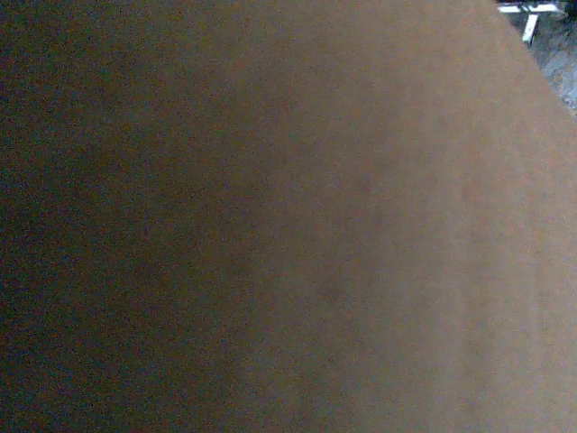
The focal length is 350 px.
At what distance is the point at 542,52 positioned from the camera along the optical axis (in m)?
0.161

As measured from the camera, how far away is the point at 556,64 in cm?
15.7

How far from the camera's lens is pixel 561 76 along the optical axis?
0.515 ft

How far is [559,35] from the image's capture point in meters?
0.157

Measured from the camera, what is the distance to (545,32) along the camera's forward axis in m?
0.160
